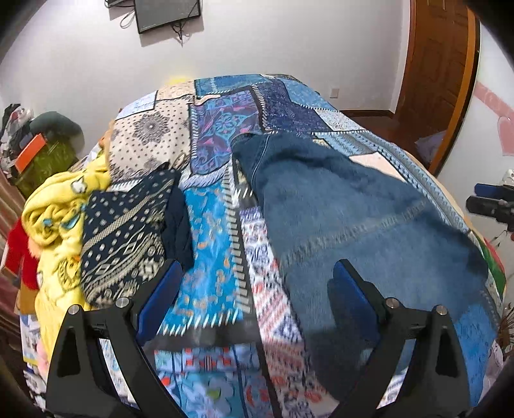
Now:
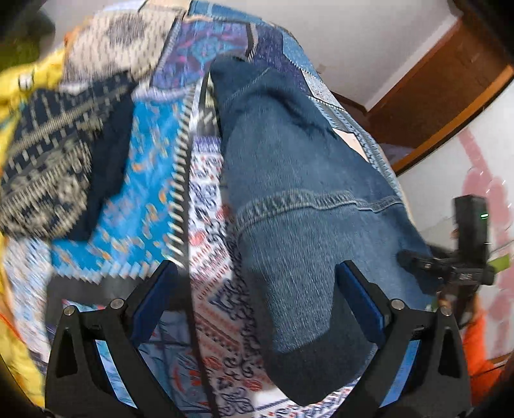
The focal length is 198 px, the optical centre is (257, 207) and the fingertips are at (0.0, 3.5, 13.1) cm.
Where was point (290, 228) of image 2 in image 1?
[315, 267]
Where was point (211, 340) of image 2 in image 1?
[277, 363]
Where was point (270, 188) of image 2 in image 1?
[296, 240]
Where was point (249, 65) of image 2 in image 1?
[258, 139]
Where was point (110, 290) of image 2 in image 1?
[193, 337]
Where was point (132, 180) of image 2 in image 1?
[200, 255]
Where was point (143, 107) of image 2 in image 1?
[192, 194]
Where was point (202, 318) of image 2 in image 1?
[269, 347]
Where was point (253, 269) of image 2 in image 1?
[295, 303]
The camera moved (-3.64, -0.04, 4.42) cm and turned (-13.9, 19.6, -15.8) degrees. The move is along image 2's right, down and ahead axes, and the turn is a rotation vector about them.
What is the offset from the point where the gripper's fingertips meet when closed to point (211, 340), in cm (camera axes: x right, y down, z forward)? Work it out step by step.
Match in image 1: (277, 363)
Lens distortion: too large to triangulate
Depth ≈ 13.1 cm
Right of the camera ≈ -3.7 cm
Down from the camera ≈ 10.9 cm
From the fingertips = (right, down, depth) − fingertips = (-3.7, 10.9, 13.1) − (0.0, 3.5, 13.1) = (-3.7, 7.4, 0.0) cm
Between the fingers? no
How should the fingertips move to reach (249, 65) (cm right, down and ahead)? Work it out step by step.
Match in image 1: (258, 139)
Lens distortion: too large to triangulate
Depth ≈ 17.5 cm
Right of the camera ≈ -0.9 cm
Down from the camera ≈ -15.6 cm
From the fingertips = (right, down, depth) − fingertips = (-0.9, -15.6, 17.5) − (0.0, 3.5, 13.1) = (-0.9, -19.1, 4.4) cm
Between the fingers? no
